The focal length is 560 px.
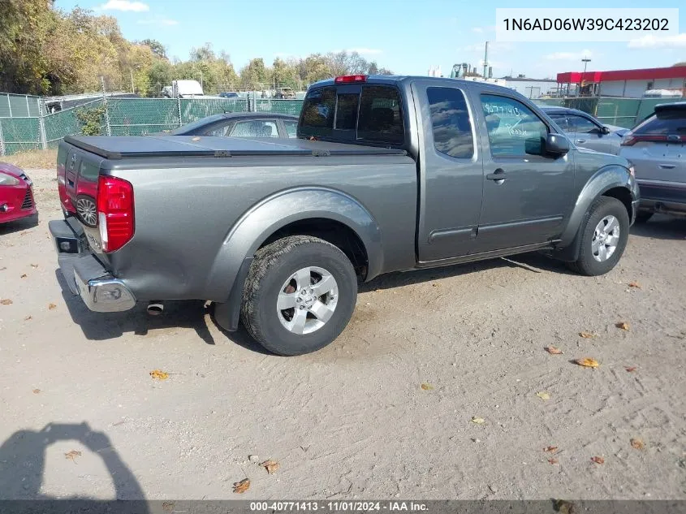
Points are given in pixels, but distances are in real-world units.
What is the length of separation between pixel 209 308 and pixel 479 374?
242cm

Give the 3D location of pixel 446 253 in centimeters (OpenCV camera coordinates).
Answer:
(89, -3, 480)

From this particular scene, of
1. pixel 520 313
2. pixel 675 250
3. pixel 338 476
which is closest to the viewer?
pixel 338 476

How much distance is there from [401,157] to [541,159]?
5.26 feet

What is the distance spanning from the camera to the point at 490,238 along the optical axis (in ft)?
16.5

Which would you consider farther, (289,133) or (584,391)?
(289,133)

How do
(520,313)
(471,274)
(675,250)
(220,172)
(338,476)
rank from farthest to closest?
1. (675,250)
2. (471,274)
3. (520,313)
4. (220,172)
5. (338,476)

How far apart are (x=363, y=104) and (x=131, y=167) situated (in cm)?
239

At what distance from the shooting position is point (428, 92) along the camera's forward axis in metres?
4.60

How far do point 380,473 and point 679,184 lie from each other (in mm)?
6606

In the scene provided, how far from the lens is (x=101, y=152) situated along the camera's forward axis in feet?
11.7

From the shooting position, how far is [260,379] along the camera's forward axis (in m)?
3.83

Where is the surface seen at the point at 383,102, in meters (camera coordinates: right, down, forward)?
(0.35, -1.31, 4.79)

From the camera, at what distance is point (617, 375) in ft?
12.9

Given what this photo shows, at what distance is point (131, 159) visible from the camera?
11.0 feet

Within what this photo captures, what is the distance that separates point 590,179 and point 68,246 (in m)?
4.79

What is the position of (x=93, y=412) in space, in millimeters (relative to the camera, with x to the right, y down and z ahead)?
(-1508, 938, 3406)

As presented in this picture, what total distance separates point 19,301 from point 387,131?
3.64 meters

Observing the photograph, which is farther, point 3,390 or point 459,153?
point 459,153

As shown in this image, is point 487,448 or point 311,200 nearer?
point 487,448

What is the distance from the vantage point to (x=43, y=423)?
3275 mm

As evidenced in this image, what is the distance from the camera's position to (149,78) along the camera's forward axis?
68.6 m

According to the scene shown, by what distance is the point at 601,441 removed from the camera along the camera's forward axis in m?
3.18
